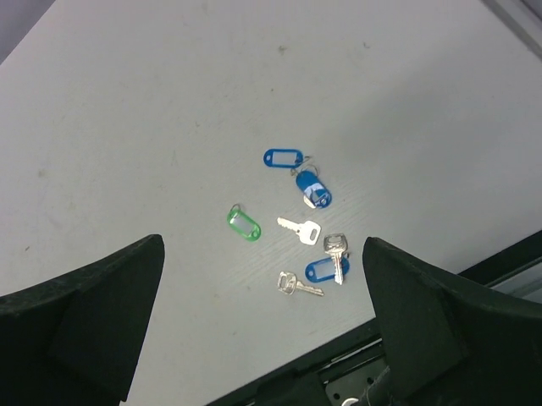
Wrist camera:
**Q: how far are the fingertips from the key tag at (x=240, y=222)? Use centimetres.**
25.8 cm

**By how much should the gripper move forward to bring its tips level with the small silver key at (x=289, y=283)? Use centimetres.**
9.0 cm

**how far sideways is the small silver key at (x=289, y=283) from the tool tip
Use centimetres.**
right by 2.5 cm

